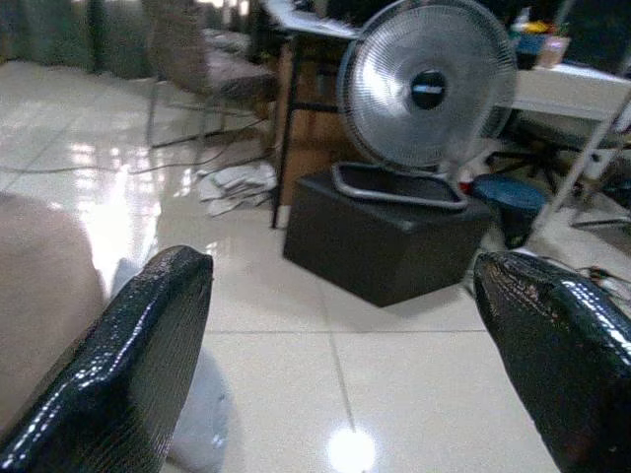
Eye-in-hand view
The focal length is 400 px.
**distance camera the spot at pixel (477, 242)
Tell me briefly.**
Around 105.3 centimeters.

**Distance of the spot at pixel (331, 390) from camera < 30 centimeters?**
no

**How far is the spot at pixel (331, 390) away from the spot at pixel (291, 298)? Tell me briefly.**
Roughly 24.9 centimeters in a straight line.

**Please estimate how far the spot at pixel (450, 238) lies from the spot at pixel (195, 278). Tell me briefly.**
~95.6 centimeters

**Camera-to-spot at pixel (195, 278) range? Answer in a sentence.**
Its depth is about 8.5 centimeters.

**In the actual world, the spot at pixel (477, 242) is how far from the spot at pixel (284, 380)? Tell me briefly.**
Somewhere around 60.5 centimeters.

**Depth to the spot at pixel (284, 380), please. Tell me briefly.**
Roughly 82.5 centimeters.

